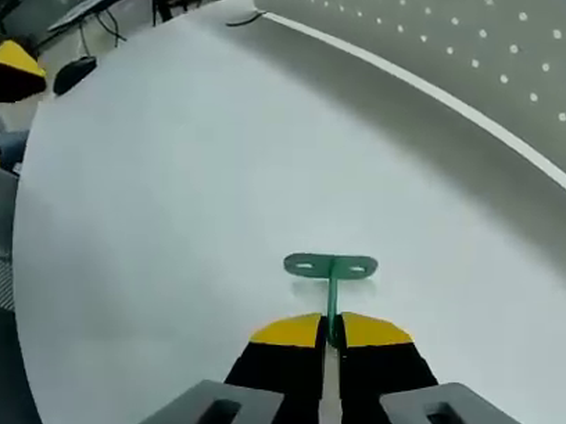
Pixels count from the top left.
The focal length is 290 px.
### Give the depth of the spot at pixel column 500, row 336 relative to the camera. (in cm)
11 centimetres.

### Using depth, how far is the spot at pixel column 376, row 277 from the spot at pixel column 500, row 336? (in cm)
8 centimetres.

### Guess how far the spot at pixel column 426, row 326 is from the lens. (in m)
0.12 metres.

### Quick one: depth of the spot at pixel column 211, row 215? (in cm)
18 centimetres.

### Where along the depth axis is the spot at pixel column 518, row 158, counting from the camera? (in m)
0.16 metres.

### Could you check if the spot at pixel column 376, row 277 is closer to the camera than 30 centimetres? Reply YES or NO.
YES.

